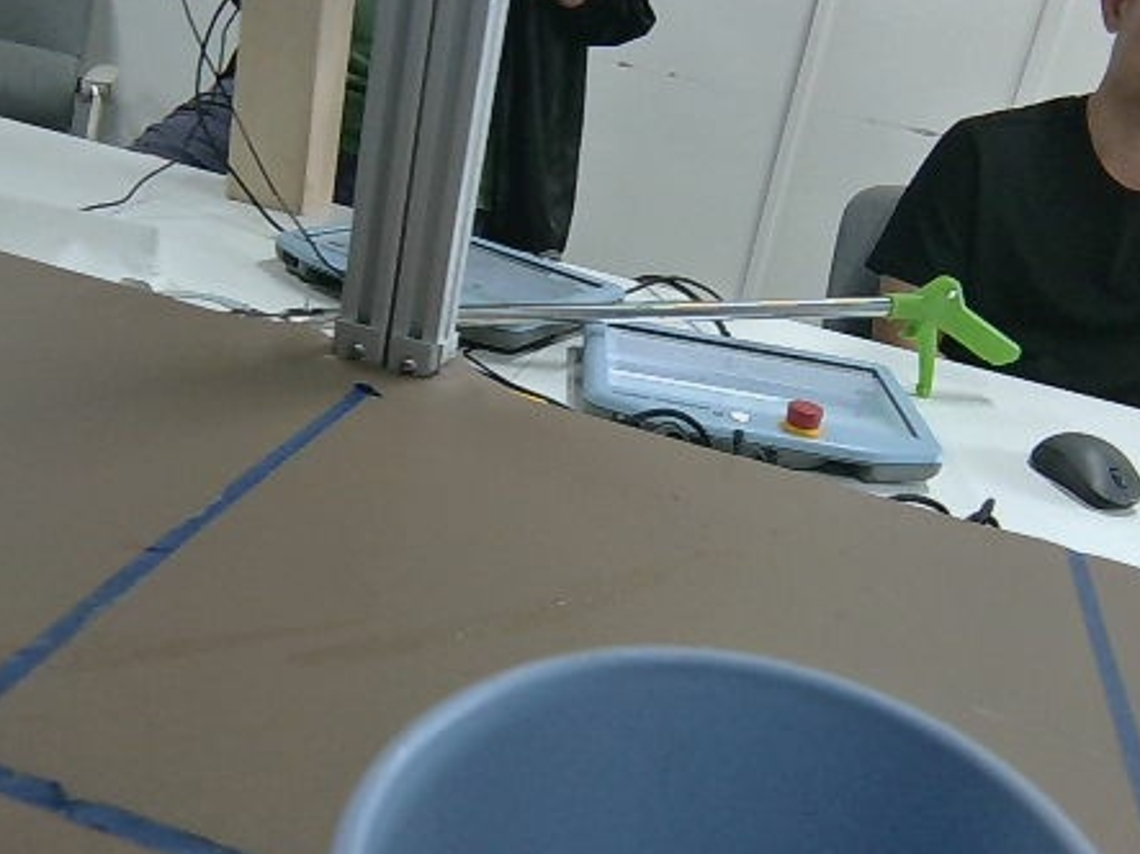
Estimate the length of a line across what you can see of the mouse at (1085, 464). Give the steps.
True span ≈ 9.2 cm
Edge pixels: (1046, 438), (1138, 500)
Apparent span = √((1138 - 1046)² + (500 - 438)²) = 111 px
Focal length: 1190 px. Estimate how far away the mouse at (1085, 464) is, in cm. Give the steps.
Distance from the camera = focal length × true span / apparent span = 1190 × 9.2 / 111 = 98.6 cm
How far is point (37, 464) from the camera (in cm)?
52.3
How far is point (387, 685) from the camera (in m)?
0.427
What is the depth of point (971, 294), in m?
1.474
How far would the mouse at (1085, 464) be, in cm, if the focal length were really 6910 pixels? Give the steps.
Distance from the camera = focal length × true span / apparent span = 6910 × 9.2 / 111 = 572.7 cm
